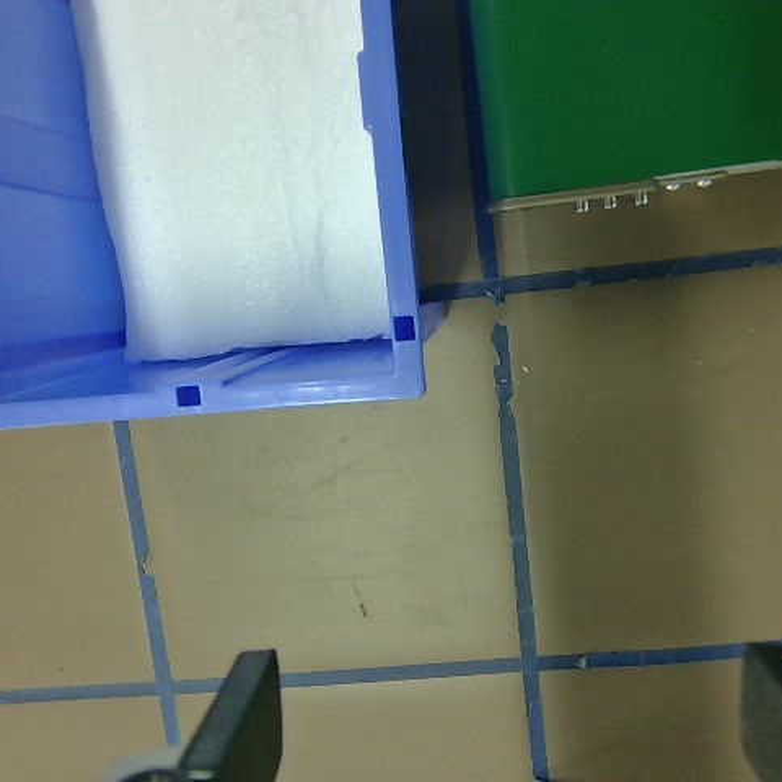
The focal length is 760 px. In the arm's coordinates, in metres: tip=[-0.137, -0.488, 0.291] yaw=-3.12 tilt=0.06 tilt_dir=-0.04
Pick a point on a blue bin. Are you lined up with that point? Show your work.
Blue bin: pixel (23, 232)
Spot straight below the gripper: (499, 433)
Gap right in the image ~ -0.224 m
Gap up in the image ~ 0.117 m
Image right, in the arm's axes = (cos(yaw), sin(yaw)) = (cos(-3.12), sin(-3.12)) = (-1.000, -0.022)
Image up, in the arm's axes = (-sin(yaw), cos(yaw)) = (0.022, -1.000)
Move = gap right * image right + gap up * image up = -0.224 * (-1.000, -0.022) + 0.117 * (0.022, -1.000) = (0.227, -0.112) m
New position = tip + move = (-0.137, -0.488) + (0.227, -0.112) = (0.090, -0.600) m
Length of the move = sqrt(0.227**2 + (-0.112)**2) = 0.253 m
Lined up (within 0.02 m)? 0.253 >= 0.02, so no
